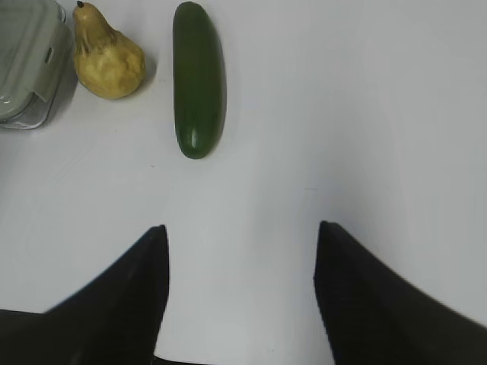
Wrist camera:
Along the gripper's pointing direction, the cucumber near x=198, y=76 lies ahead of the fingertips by 0.256 m.
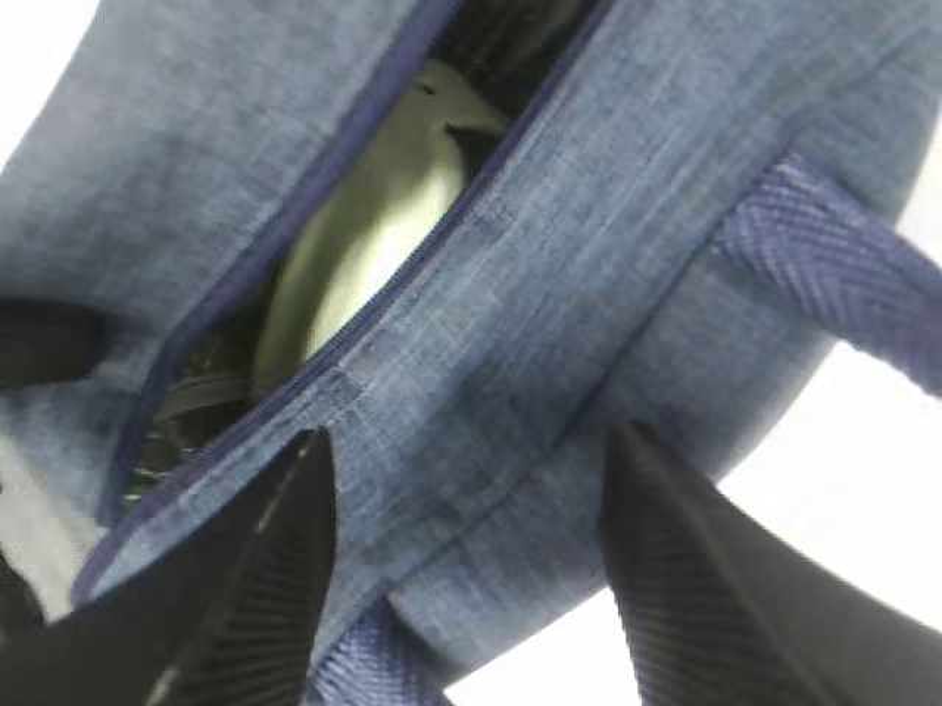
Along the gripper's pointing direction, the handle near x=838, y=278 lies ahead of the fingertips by 0.005 m.
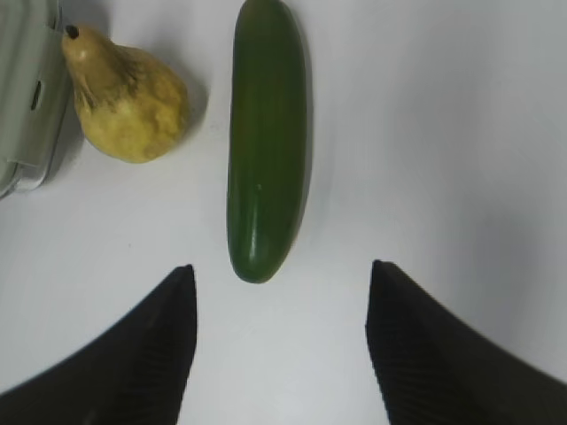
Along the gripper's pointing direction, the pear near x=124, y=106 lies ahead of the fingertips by 0.145 m.
